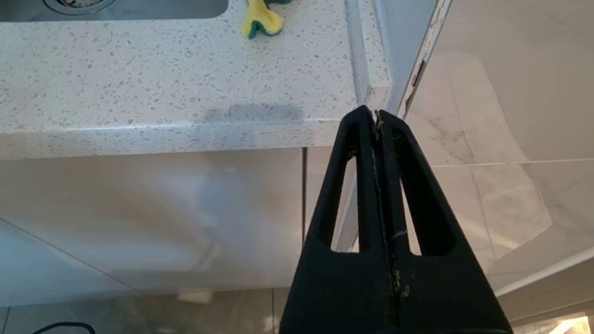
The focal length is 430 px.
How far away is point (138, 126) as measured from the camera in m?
0.302

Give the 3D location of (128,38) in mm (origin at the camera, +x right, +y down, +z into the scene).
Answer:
(-128, -98, 335)

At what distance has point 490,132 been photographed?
284mm

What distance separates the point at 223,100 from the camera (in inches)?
12.24

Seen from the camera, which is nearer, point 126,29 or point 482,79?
point 482,79

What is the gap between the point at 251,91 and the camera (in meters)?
0.314

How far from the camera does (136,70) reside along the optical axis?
32.2 cm

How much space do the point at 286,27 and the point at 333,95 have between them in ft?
0.239

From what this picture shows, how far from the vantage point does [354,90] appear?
315 mm

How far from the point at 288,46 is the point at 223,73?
5.5 centimetres

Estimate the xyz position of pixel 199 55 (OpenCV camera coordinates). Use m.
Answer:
(-0.073, -0.084, 0.328)

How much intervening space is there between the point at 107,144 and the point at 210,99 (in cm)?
7.7

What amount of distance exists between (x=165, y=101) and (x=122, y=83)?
3.6 cm

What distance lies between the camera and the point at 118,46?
0.332 meters

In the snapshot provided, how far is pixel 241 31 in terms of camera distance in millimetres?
332

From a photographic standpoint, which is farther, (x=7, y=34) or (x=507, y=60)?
(x=7, y=34)

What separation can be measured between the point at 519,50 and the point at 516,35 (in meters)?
0.012

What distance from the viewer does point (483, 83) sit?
231mm

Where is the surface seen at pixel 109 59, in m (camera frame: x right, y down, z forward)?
(-0.137, -0.080, 0.326)

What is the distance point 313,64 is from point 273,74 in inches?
1.24

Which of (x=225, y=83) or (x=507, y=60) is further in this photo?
(x=225, y=83)
